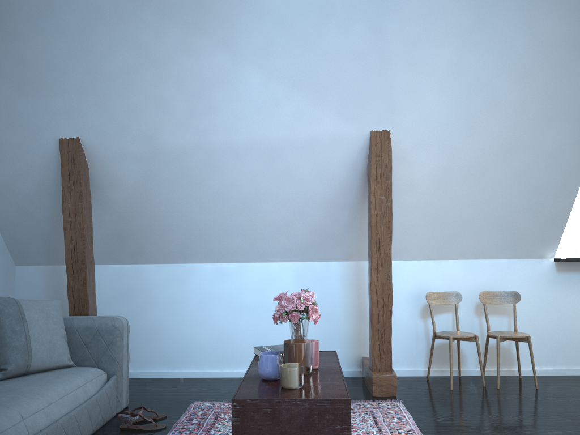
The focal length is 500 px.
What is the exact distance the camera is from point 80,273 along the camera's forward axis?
3675mm

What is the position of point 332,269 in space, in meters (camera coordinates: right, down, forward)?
(0.36, 0.44, 4.24)

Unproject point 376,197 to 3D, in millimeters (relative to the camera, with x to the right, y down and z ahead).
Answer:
(612, -138, 3560)

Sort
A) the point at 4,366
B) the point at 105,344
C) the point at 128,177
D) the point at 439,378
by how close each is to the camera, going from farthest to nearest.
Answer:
1. the point at 439,378
2. the point at 128,177
3. the point at 105,344
4. the point at 4,366

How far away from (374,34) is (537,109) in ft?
4.11

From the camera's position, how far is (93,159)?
3.70 metres

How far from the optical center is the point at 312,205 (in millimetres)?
3909

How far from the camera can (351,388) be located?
3.79 metres

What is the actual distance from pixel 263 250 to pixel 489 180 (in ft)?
6.04

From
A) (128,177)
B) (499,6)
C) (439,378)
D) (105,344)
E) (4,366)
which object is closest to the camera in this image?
(4,366)

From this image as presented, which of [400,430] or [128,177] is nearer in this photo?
[400,430]

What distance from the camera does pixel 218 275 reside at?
4269mm

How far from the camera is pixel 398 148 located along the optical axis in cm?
360

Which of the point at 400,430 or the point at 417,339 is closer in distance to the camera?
the point at 400,430

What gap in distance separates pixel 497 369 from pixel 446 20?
2486 mm

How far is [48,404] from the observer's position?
2483mm

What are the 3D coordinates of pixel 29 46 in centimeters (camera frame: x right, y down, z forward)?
(-167, -109, 322)

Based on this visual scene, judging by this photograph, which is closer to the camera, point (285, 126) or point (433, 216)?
point (285, 126)

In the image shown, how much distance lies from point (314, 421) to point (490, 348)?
2.86 m

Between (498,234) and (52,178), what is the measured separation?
3.51 meters

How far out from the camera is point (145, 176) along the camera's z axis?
3777 mm

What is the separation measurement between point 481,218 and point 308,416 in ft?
8.86

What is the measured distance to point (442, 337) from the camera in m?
3.96
